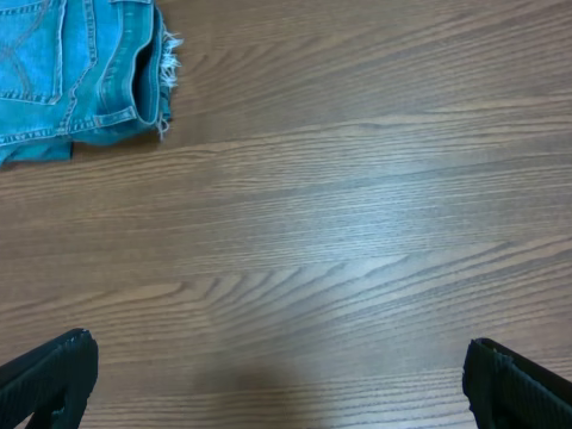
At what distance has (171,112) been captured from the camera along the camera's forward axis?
481mm

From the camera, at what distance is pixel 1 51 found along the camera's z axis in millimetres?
459

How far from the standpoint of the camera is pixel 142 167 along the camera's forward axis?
0.47m

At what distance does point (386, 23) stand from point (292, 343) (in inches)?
15.70

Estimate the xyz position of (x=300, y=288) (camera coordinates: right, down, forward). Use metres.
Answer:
(0.016, 0.082, 0.425)

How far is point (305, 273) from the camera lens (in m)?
0.43

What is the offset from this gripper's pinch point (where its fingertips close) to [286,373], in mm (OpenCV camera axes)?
(2, 135, 314)

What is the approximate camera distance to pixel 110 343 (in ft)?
1.42

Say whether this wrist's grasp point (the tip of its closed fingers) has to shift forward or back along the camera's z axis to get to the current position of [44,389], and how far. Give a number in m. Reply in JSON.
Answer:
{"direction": "back", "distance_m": 0.020}

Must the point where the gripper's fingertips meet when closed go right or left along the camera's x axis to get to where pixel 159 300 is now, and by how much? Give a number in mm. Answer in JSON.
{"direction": "left", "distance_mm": 142}

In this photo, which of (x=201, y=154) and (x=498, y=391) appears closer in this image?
(x=498, y=391)

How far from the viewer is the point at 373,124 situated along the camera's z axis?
0.45 meters

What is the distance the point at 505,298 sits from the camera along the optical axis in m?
0.40

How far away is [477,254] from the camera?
0.41 metres

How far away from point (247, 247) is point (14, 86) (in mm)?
333

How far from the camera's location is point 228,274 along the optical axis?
435 millimetres

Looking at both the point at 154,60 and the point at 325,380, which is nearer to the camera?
the point at 325,380

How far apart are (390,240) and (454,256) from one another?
0.07 metres

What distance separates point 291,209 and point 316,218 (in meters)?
0.03

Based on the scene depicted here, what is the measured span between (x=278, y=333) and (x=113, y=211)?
0.795ft

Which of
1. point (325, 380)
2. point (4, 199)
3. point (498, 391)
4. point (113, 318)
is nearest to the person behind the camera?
point (498, 391)

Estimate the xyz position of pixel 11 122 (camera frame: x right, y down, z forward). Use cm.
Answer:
(-31.5, -10.6, 43.8)

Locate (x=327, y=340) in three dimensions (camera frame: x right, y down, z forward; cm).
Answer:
(4.4, 13.4, 41.2)

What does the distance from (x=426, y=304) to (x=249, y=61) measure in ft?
1.16

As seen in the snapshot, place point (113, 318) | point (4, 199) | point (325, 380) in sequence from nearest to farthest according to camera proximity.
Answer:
point (325, 380) < point (113, 318) < point (4, 199)

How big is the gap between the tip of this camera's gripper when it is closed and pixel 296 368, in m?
0.34

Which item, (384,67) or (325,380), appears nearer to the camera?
(325,380)
